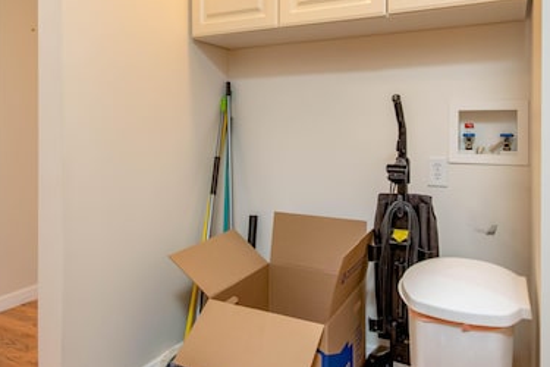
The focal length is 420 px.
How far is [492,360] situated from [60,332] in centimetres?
141

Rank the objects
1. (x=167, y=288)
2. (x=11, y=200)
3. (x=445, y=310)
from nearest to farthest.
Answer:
1. (x=445, y=310)
2. (x=167, y=288)
3. (x=11, y=200)

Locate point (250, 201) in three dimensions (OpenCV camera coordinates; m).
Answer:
(-0.13, 0.09, 2.34)

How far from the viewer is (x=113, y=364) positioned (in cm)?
182

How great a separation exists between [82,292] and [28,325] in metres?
1.17

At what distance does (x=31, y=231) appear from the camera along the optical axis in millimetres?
2823

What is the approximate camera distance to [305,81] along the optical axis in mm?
2099

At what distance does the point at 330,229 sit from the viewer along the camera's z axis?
187 centimetres

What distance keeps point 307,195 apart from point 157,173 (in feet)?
2.44

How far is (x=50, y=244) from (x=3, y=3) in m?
1.80

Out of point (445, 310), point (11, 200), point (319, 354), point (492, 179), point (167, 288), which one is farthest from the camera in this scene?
point (11, 200)

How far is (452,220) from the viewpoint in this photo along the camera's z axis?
183cm

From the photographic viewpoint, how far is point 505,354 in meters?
1.18

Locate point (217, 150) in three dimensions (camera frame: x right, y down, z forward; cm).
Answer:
(-30, -18, 223)

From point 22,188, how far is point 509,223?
9.06 feet

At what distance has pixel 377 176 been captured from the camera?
1980 mm

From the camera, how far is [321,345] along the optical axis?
4.78 feet

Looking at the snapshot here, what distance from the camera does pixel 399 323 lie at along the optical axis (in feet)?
5.53

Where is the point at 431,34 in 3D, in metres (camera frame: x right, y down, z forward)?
(0.71, -0.67, 1.79)

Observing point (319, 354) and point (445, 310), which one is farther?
point (319, 354)

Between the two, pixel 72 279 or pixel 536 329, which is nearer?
pixel 536 329

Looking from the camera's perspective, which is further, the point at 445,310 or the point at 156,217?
the point at 156,217

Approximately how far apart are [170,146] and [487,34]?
1.50 meters
